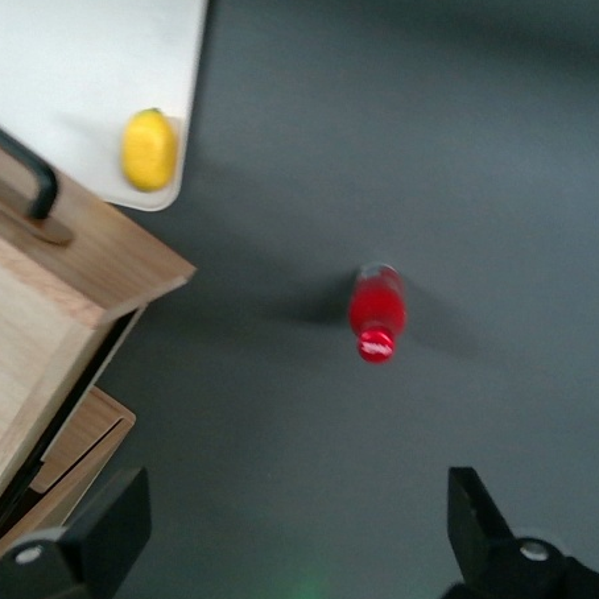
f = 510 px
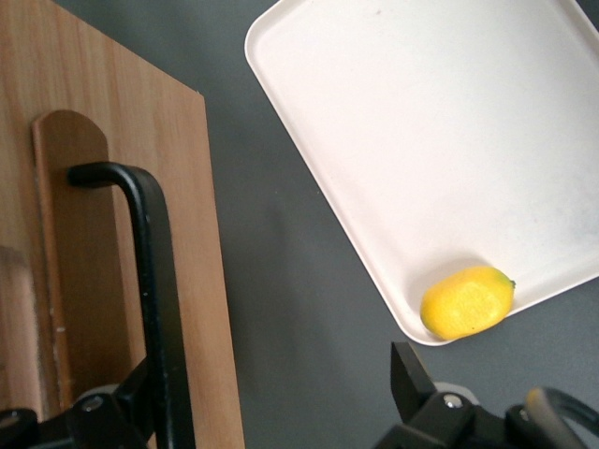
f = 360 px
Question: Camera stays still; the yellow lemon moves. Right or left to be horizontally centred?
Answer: left

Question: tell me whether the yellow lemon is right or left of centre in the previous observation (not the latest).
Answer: left

